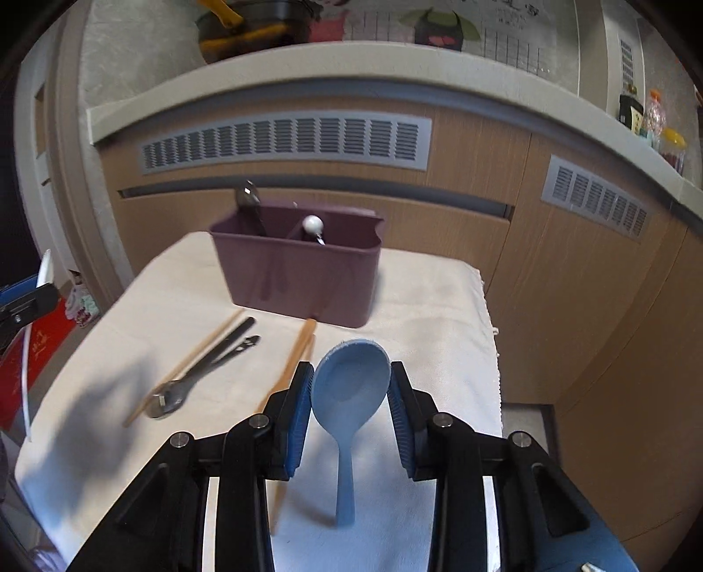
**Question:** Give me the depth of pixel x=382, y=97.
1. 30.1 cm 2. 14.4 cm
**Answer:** 1

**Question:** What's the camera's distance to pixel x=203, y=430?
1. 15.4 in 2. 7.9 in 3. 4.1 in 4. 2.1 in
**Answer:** 2

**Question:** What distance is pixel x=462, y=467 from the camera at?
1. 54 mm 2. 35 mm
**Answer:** 1

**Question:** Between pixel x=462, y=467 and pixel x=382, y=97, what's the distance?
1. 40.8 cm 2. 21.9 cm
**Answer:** 1

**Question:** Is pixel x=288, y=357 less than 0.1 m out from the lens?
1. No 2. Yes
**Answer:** 1

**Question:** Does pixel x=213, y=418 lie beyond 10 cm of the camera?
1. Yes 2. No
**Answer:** 1

